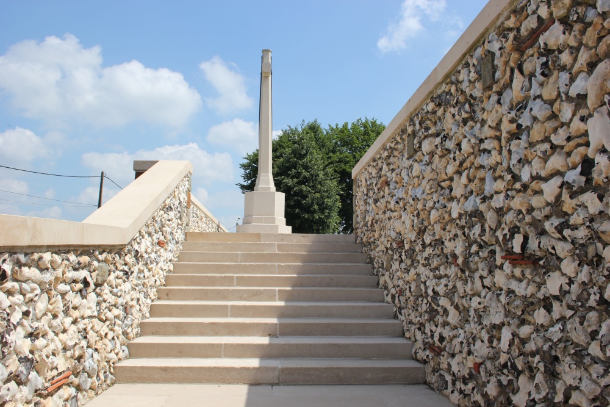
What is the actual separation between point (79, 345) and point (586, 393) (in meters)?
2.64

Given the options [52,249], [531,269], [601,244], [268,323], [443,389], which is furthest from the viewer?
[268,323]

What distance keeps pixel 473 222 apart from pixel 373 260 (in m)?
2.38

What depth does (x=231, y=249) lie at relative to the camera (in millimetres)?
5453

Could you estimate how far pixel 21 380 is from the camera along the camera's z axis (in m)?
2.15

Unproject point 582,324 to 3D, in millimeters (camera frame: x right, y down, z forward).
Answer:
(1065, 463, 1732)

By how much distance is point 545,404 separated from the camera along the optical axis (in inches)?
77.0

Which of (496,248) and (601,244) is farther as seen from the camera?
(496,248)

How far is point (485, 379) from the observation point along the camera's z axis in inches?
98.3

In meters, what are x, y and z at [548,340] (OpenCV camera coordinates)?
(1.04, 0.59, 1.94)

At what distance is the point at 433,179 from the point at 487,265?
981 mm

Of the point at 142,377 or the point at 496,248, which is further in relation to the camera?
the point at 142,377

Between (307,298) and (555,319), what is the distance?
9.22 feet

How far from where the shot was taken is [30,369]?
2.22m

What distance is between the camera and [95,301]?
302 cm

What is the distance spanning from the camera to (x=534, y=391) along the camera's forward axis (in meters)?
2.03

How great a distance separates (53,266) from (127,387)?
1.19m

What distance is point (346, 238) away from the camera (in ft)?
19.3

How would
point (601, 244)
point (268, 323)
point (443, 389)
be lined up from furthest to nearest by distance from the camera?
point (268, 323)
point (443, 389)
point (601, 244)

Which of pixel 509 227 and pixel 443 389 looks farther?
pixel 443 389

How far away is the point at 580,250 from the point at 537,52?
0.93 meters

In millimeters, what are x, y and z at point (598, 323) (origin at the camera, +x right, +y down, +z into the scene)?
(1076, 439, 1660)

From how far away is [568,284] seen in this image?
5.96ft
